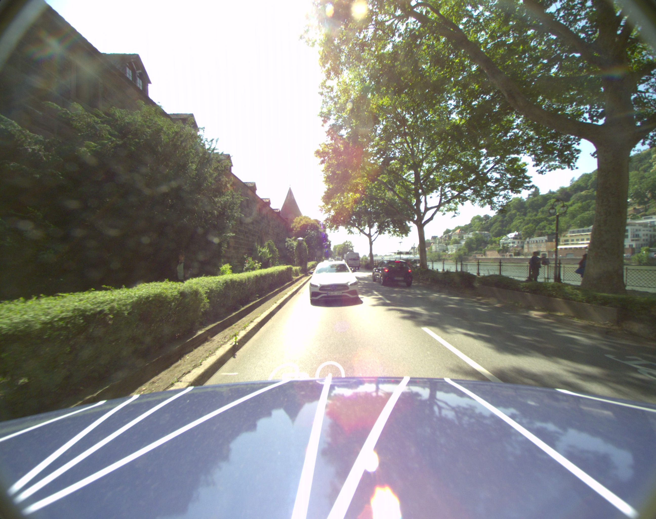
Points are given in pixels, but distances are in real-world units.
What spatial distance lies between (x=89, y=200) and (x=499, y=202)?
1072 inches

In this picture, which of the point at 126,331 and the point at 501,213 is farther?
the point at 501,213

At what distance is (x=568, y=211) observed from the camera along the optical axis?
944 centimetres

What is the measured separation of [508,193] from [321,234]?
111ft

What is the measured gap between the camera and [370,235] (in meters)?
44.0

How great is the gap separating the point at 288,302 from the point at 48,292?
606 centimetres

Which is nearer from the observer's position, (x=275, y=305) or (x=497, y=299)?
(x=275, y=305)

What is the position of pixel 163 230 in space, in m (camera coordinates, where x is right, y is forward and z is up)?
(-6.44, 8.95, 1.23)

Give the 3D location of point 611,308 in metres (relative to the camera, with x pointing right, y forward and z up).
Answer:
(6.12, 4.99, -1.00)

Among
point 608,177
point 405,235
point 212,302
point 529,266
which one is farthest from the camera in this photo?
point 405,235

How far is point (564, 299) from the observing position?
19.7ft

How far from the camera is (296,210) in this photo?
60483 millimetres

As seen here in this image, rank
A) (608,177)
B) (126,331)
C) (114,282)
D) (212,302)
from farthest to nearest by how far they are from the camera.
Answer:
(114,282) > (608,177) > (212,302) > (126,331)

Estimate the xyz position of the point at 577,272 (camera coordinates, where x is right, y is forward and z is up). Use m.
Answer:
(11.90, 11.05, -0.52)

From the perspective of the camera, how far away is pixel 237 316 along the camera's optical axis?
5603mm

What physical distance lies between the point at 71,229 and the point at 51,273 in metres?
1.92

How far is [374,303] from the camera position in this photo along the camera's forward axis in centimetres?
833

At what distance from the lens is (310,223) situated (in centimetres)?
4886

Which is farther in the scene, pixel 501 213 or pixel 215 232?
pixel 501 213

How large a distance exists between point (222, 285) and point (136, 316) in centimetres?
244

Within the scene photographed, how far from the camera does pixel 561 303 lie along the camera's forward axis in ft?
20.1

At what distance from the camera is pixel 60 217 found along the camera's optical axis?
19.3 ft

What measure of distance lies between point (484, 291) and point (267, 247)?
2116cm
